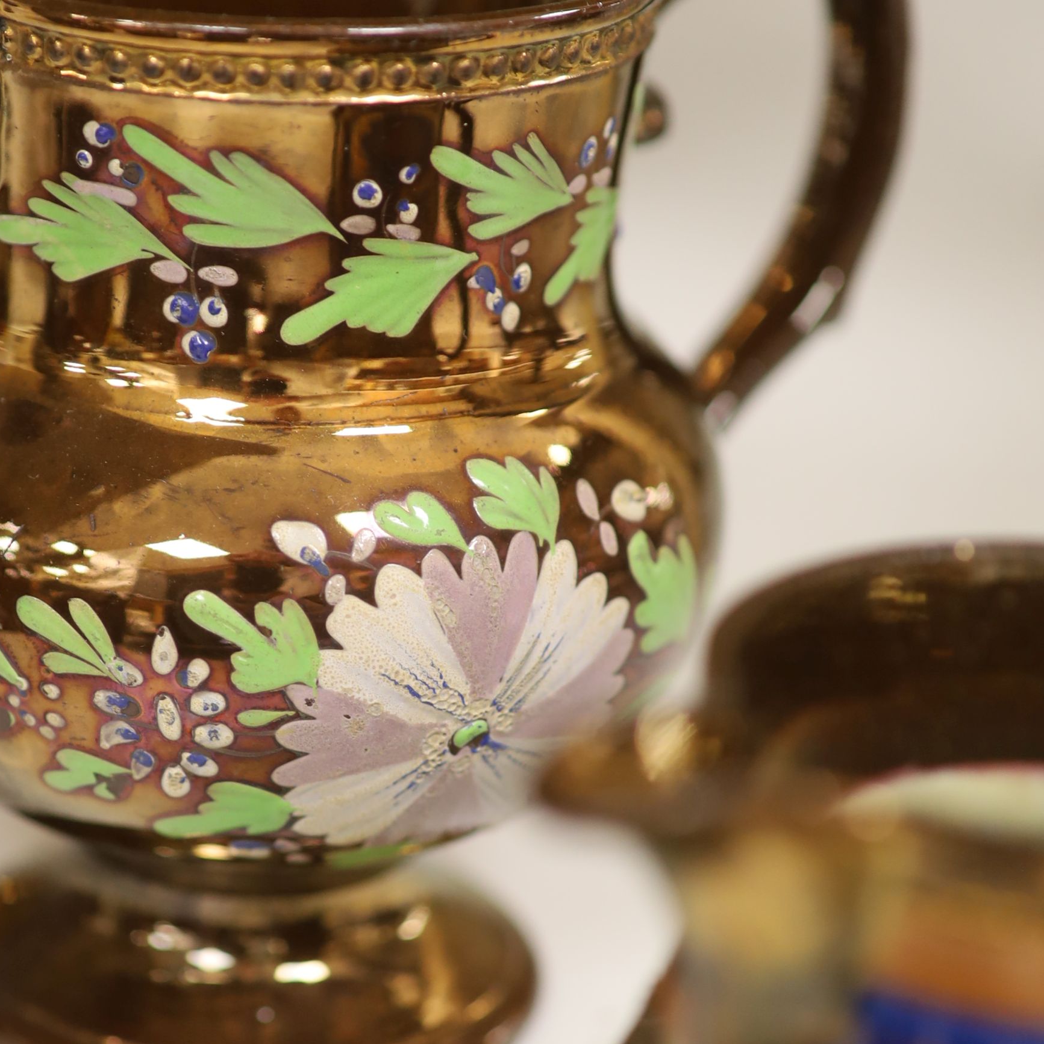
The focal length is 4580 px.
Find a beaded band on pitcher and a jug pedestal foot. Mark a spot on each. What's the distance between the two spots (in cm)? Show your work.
Beaded band on pitcher: at (315, 68), depth ≈ 42.1 cm
Jug pedestal foot: at (240, 990), depth ≈ 47.1 cm
Difference across the image ≈ 8.9 cm
Depth difference = 47.1 - 42.1 = 5.0 cm
Total distance = sqrt(difference across the image^2 + depth difference^2) = sqrt(8.9^2 + 5.0^2) = 10.2 cm
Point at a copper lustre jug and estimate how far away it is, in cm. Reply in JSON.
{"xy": [275, 406], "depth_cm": 43.5}
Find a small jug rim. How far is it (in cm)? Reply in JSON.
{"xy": [320, 25], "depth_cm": 41.9}
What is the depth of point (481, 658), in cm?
43.9
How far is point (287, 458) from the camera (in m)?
0.433
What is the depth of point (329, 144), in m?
0.426
